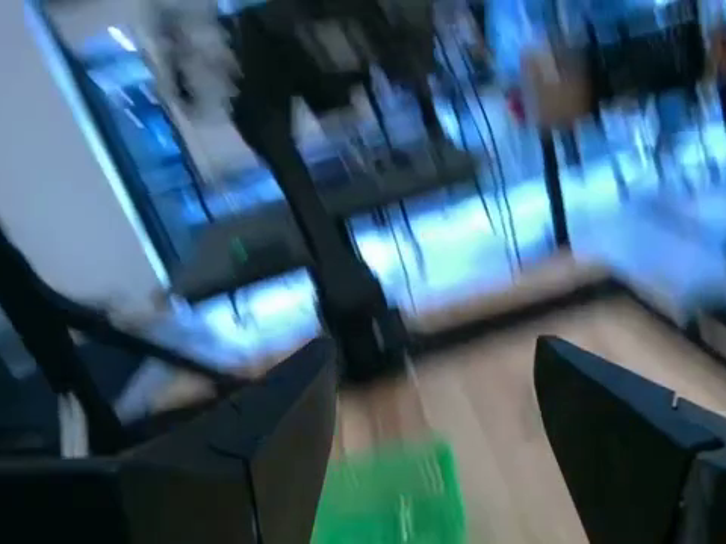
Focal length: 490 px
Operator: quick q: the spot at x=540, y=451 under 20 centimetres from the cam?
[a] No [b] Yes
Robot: a
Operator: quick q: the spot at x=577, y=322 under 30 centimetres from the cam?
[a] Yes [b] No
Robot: b
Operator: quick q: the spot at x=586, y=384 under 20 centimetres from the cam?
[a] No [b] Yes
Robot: b
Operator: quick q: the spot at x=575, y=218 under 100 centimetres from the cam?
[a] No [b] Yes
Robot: a
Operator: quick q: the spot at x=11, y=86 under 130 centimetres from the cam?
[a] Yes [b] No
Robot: b
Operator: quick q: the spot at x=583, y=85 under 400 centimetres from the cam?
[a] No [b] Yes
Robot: b
